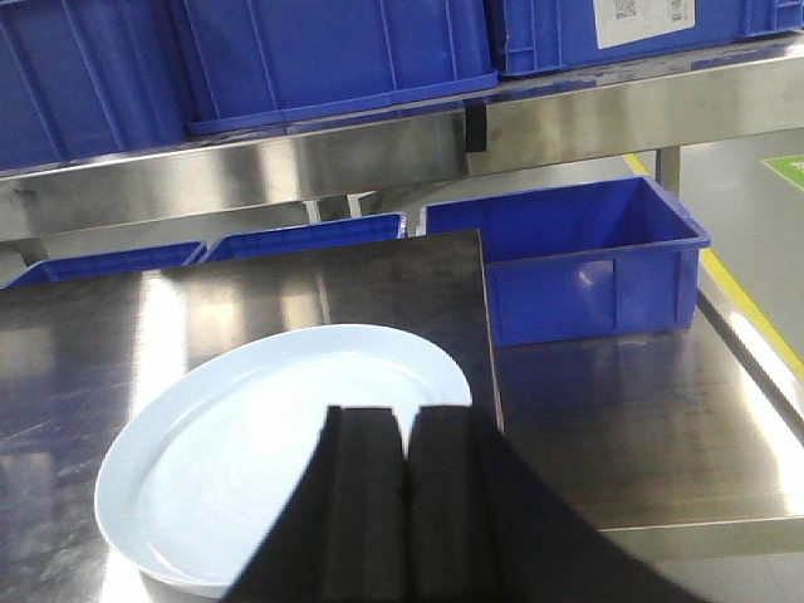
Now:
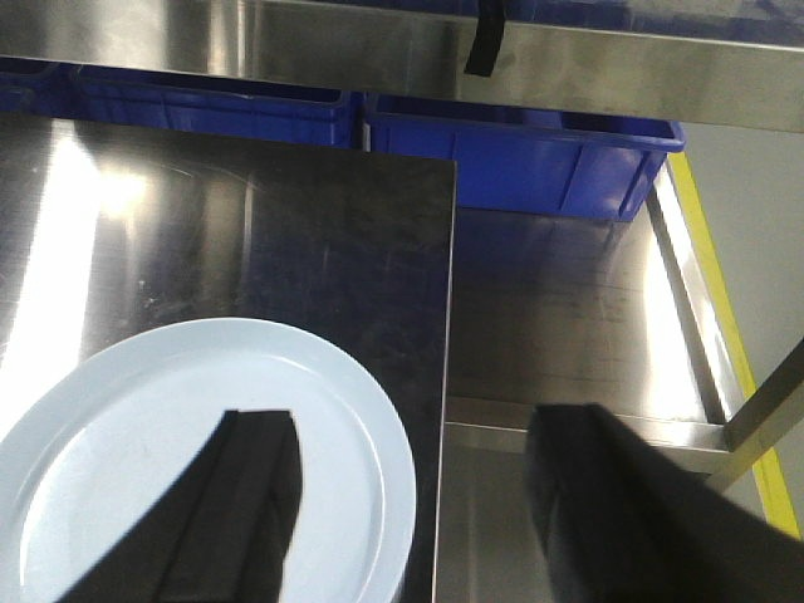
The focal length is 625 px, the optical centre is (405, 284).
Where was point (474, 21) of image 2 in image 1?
[462, 112]
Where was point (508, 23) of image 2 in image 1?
[488, 106]
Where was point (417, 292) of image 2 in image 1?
[459, 302]
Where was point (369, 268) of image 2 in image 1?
[416, 297]
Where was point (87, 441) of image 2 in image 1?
[199, 426]
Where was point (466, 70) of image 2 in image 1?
[466, 151]
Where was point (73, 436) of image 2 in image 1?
[188, 424]
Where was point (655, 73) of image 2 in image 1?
[616, 115]
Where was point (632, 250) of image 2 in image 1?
[699, 350]
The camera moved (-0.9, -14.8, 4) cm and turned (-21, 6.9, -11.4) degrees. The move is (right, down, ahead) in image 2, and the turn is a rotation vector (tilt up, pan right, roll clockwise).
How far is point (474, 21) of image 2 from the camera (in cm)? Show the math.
Same point in image 1: (462, 112)
Lens distortion: small
Without the rotation = (462, 112) rotated by (21, -6.9, 11.4) degrees = (454, -161)
Disparity in y = -161 − 21 = -182 px
Pixels from centre = -161 − 284 = -445 px
Depth = (focal length × move down − pixels from centre × move ahead) ÷ disparity = (625 × (-14.8) − (-445) × 4) ÷ (-182) = (-9250 − (-1780)) ÷ (-182) = -7470 ÷ (-182) = 41.0 cm
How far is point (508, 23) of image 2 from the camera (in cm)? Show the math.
Same point in image 1: (488, 106)
Lens distortion: small
Without the rotation = (488, 106) rotated by (21, -6.9, 11.4) degrees = (486, -161)
Disparity in y = -161 − 23 = -184 px
Pixels from centre = -161 − 284 = -445 px
Depth = (focal length × move down − pixels from centre × move ahead) ÷ disparity = (625 × (-14.8) − (-445) × 4) ÷ (-184) = (-9250 − (-1780)) ÷ (-184) = -7470 ÷ (-184) = 40.6 cm
